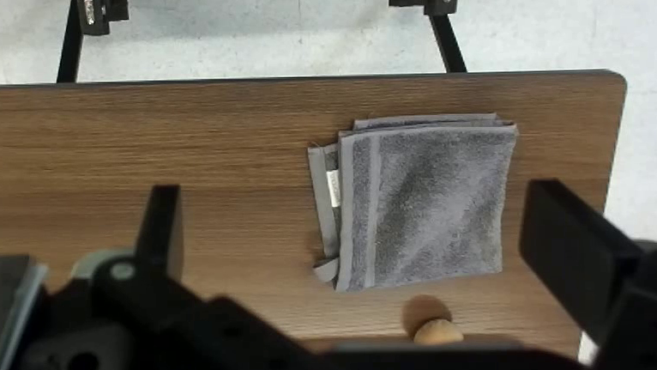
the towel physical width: 0.18 m
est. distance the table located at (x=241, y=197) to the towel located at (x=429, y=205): 0.18 m
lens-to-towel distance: 0.60 m
